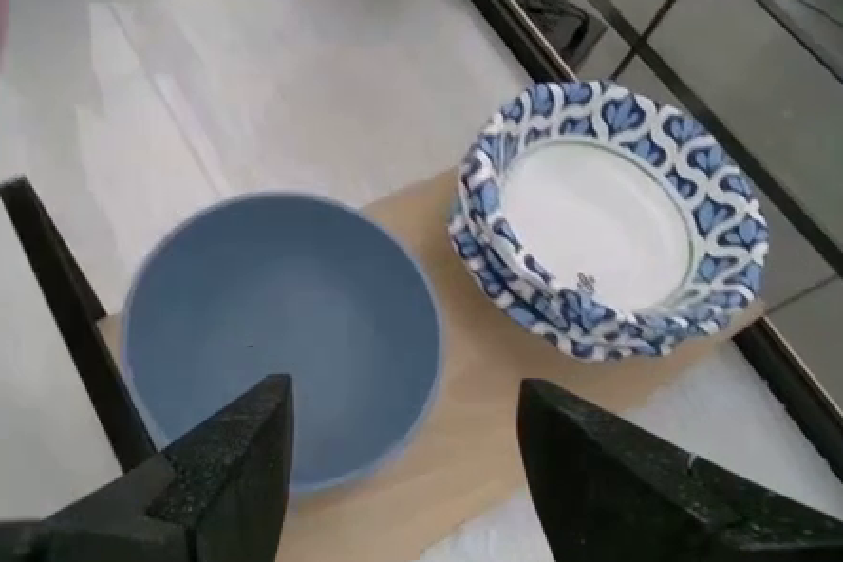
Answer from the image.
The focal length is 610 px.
**Does going left move the gripper away from the slate-blue bowl at x=278, y=291?**
no

**Is the top patterned bowl at x=612, y=206 down or up from the slate-blue bowl at x=278, y=291, going by the image?**
up

**Can you say whether the top patterned bowl at x=612, y=206 must move left to come in line with the gripper, which is not moving?**
yes

**After a forward step of 20 centimetres, would the gripper's fingertips sit beyond the top patterned bowl at x=612, y=206?**
no

**fingertips past the slate-blue bowl at x=278, y=291 after moving the gripper 10 centimetres forward?**
no

